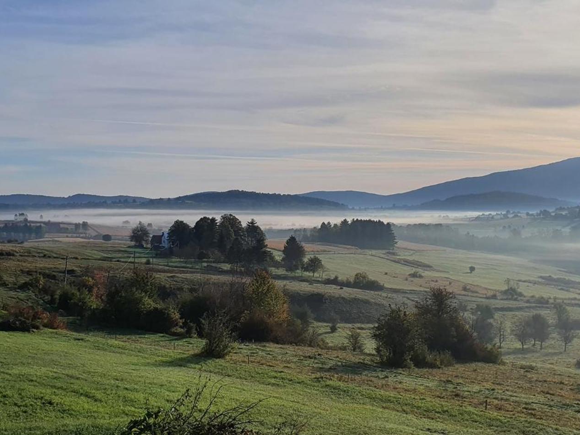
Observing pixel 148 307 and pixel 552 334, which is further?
pixel 552 334

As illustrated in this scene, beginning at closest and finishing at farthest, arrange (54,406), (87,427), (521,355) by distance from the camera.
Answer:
(87,427) < (54,406) < (521,355)

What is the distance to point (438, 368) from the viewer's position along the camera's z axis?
127 ft

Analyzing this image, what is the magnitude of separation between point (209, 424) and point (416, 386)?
829 inches

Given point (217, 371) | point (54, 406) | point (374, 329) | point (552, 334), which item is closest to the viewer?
point (54, 406)

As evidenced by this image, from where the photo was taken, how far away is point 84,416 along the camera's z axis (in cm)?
1266

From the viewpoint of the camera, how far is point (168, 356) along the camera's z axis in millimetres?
26832

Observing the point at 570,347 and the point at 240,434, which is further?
the point at 570,347

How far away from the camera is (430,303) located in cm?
5068

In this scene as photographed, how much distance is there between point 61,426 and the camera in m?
11.4

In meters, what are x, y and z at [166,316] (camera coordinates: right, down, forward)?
(-9.93, 7.96, 42.02)

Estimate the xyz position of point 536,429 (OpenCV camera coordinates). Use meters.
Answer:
(7.99, 6.95, 18.73)

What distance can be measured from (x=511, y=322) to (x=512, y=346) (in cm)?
869

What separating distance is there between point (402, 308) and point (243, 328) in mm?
13506

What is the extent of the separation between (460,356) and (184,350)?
27.4 metres

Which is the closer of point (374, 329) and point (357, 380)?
point (357, 380)

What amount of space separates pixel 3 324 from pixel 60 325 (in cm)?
541

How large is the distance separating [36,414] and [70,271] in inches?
2265

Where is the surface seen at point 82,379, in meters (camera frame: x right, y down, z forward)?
(-6.72, 5.26, 16.69)

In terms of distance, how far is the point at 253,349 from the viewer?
34999mm

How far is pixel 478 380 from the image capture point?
32104mm

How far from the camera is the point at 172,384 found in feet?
58.7

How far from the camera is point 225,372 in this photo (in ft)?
76.7
